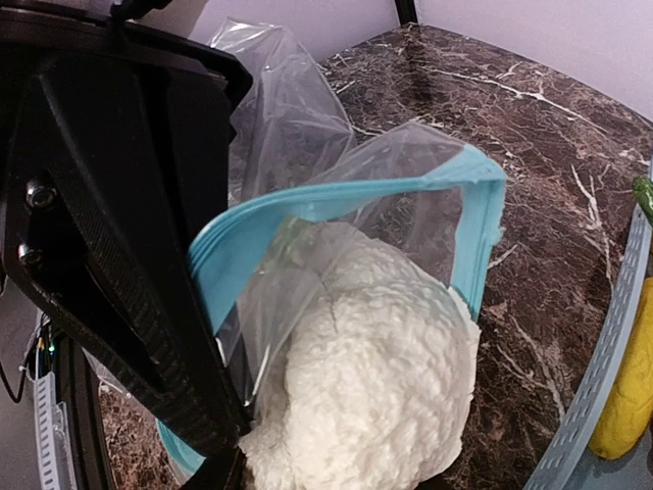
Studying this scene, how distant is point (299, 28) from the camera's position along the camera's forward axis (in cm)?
55.0

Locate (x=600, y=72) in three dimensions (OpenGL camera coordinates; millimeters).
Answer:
(392, 238, -331)

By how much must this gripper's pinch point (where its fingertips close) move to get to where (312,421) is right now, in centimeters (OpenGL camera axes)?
(-0.1, 2.1, 3.7)

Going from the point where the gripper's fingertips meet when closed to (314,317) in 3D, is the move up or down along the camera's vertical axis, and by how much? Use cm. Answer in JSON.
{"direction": "up", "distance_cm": 3.8}

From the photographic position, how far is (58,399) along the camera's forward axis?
0.998 ft

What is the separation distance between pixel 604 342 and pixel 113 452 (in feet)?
0.82

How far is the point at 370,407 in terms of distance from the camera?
54mm

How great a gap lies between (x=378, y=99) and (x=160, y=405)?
455 mm

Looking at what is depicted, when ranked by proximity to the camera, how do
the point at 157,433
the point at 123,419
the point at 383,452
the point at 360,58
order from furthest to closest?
the point at 360,58 → the point at 123,419 → the point at 157,433 → the point at 383,452

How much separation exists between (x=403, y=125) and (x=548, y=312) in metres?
0.26

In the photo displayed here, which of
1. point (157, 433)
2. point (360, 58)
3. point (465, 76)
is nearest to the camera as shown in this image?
point (157, 433)

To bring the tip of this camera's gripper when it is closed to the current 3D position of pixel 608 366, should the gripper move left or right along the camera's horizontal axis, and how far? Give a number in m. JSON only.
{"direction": "right", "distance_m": 0.136}

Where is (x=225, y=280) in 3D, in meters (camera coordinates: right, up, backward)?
(-0.017, -0.006, -0.064)

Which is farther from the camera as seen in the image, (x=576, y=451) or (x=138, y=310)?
(x=576, y=451)

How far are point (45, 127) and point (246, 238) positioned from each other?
43 mm

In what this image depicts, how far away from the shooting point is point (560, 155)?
0.29 metres

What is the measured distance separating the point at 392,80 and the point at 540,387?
0.43 m

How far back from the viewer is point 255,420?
6.5 cm

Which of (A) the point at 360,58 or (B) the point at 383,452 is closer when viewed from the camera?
(B) the point at 383,452

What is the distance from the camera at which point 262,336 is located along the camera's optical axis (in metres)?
0.07

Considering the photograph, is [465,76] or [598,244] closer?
[598,244]

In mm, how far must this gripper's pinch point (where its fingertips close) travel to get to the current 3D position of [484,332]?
179

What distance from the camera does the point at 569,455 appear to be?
102 mm

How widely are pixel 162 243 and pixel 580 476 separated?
252 mm

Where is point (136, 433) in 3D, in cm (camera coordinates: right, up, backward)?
(-4.5, -4.7, -7.1)

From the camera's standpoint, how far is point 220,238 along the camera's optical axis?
0.204 feet

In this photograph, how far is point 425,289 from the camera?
0.07 metres
